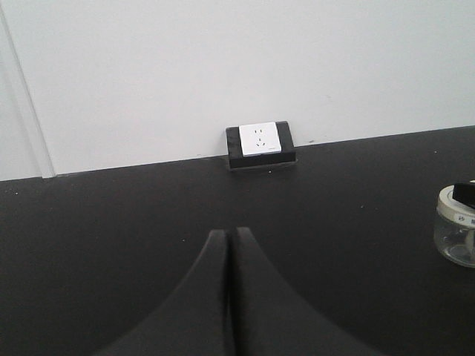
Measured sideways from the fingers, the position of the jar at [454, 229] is 26.3 cm to the right.
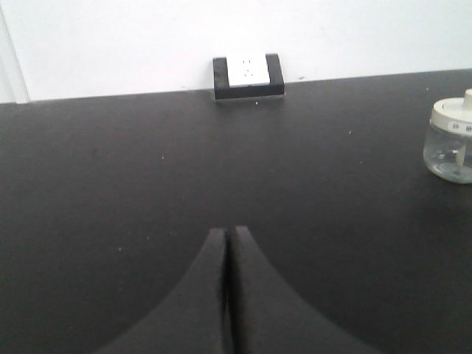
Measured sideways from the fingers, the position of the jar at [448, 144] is 24.8 cm to the right.
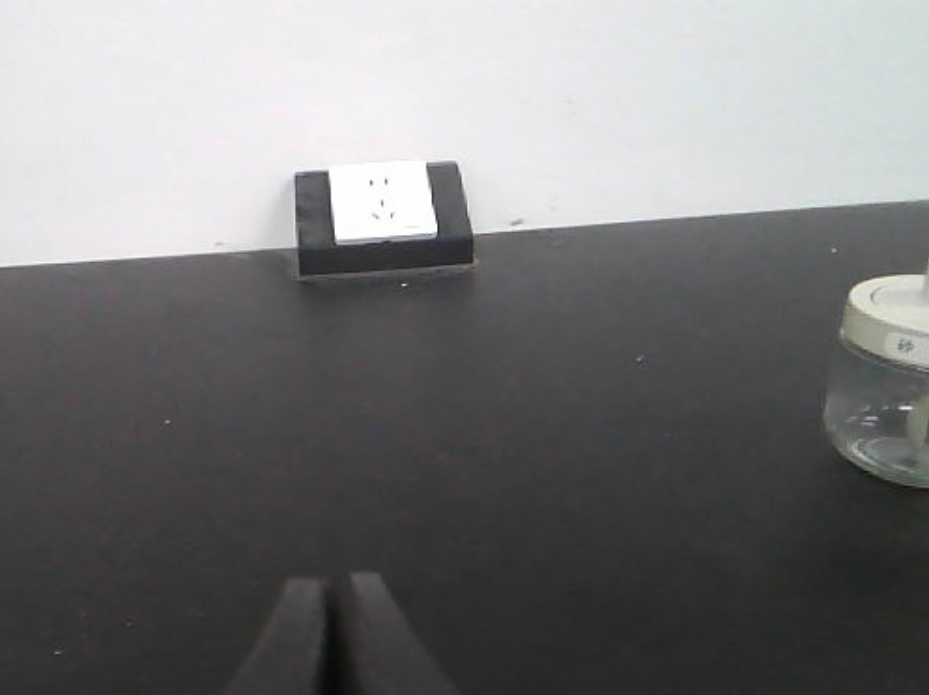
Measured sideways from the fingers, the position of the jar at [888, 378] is 24.8 cm to the right.
